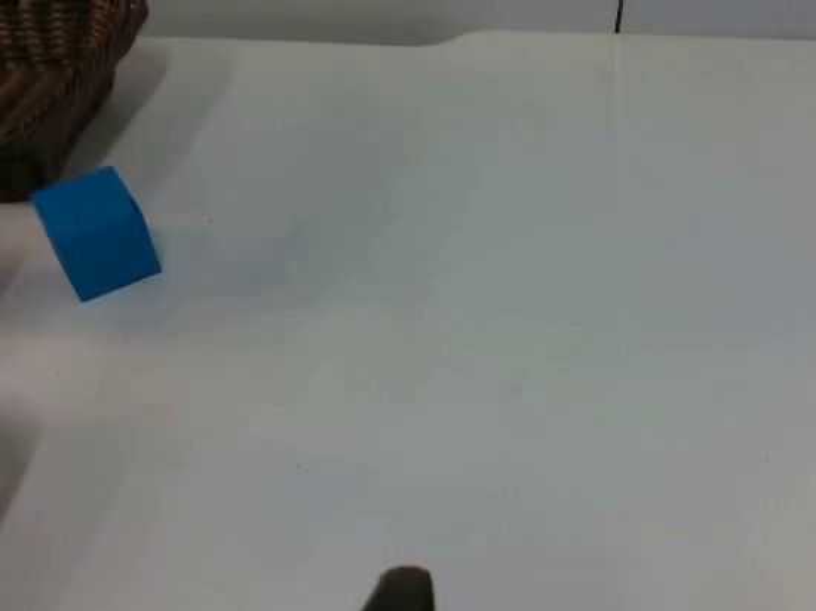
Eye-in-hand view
How much jaw opening does the blue cube require in cm?
Roughly 5.0 cm
Tell me how far into the scene the blue cube sits, measured from the camera. (in cm)
Roughly 50.9 cm
